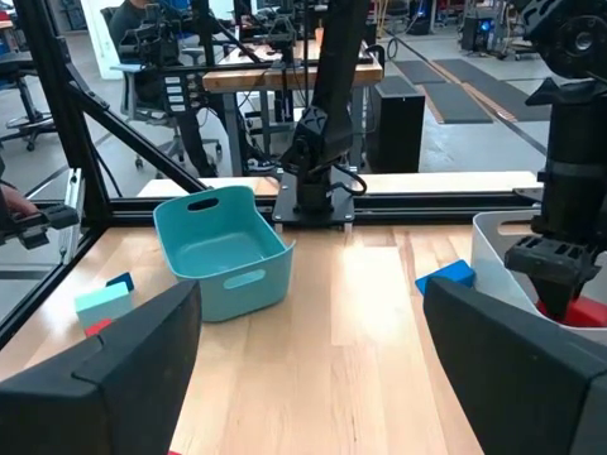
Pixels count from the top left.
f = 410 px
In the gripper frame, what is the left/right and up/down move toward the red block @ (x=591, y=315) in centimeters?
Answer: Right by 28.6 cm, then down by 16.4 cm
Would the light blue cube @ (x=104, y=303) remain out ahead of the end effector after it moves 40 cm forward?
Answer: No
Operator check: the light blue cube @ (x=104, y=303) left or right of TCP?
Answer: Left
